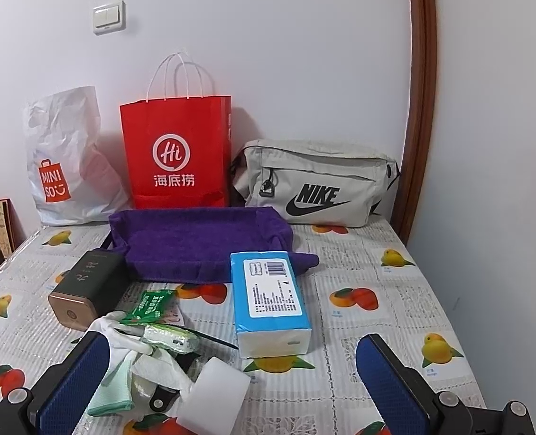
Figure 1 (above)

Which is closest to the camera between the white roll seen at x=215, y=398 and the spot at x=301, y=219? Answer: the white roll seen at x=215, y=398
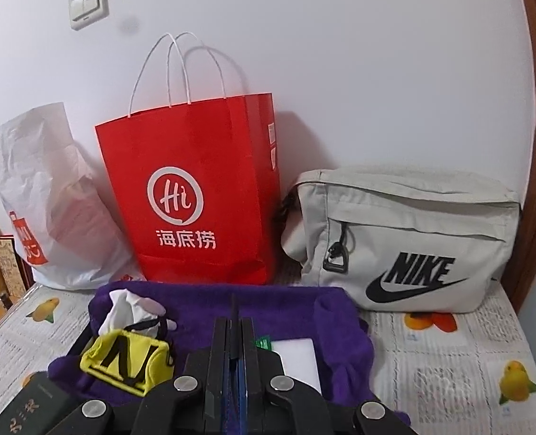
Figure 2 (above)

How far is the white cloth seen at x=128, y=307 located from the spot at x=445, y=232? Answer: roughly 0.420 metres
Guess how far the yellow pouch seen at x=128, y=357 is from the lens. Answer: roughly 0.284 metres
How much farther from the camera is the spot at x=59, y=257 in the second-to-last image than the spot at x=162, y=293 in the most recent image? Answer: 0.093 metres
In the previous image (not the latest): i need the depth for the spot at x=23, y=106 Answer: roughly 0.608 metres
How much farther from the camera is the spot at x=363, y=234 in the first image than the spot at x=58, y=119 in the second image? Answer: 0.308 metres
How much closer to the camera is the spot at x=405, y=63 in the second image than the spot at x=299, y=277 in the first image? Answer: 0.131 metres
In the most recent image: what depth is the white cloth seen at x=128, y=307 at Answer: roughly 0.335 metres
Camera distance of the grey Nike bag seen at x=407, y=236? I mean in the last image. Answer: roughly 0.328 metres
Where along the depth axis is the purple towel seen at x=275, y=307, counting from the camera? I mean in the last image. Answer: roughly 0.377 metres
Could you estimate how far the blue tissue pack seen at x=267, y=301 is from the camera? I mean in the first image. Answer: roughly 0.355 metres
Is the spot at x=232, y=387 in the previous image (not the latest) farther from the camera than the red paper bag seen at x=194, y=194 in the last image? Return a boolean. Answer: false
